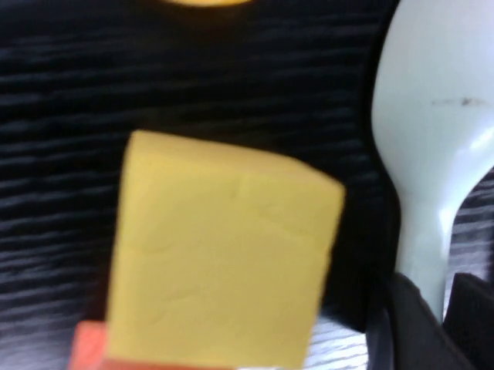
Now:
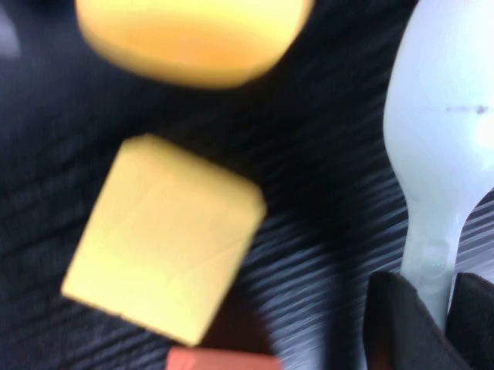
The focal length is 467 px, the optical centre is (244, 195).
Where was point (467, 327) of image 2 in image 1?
on the gripper
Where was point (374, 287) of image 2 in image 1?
on the gripper
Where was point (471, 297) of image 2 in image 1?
on the gripper
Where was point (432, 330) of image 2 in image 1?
on the gripper
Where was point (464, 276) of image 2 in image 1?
on the gripper
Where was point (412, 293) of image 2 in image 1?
on the gripper
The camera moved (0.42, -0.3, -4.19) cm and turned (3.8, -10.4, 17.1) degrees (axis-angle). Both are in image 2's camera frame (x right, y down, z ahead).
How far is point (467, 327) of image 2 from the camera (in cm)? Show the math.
In image 1: it moves with the camera, so can't triangulate
Depth ≈ 10.4 cm
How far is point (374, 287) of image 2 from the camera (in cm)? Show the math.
In image 1: it moves with the camera, so can't triangulate
Depth ≈ 10.7 cm
